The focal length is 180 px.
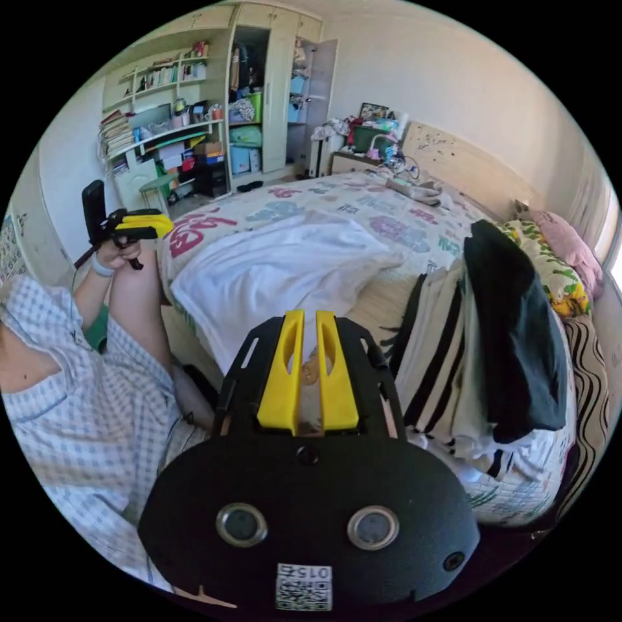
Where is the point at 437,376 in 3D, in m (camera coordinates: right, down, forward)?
(0.143, 0.069, 0.170)

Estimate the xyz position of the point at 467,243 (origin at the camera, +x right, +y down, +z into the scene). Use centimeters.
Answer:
(24.6, -11.0, 20.8)

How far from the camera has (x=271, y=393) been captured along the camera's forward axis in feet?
0.221

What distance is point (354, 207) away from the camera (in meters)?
0.585

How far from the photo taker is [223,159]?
5.055 feet

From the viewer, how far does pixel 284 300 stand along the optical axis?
288 mm

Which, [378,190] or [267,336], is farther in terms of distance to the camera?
[378,190]

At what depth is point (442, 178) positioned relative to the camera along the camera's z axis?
1.344m

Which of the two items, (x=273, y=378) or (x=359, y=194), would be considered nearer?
(x=273, y=378)

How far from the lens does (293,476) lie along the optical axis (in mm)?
38

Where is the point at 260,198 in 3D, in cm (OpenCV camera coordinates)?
(-18.3, -43.6, 59.1)

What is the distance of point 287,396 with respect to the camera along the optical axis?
2.61 inches

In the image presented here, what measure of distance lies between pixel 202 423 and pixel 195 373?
0.238m

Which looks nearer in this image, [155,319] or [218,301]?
[218,301]

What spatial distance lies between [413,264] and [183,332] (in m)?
1.021

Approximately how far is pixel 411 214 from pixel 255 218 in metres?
0.626

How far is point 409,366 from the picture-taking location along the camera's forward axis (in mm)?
209

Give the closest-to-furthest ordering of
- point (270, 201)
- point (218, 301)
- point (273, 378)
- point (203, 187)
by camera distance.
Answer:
point (273, 378), point (218, 301), point (270, 201), point (203, 187)

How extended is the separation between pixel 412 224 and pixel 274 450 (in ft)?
2.448

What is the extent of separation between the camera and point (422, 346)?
0.212m

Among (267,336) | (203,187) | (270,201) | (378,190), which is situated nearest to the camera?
(267,336)

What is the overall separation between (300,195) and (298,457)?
2.576ft

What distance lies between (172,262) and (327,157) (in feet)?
7.444
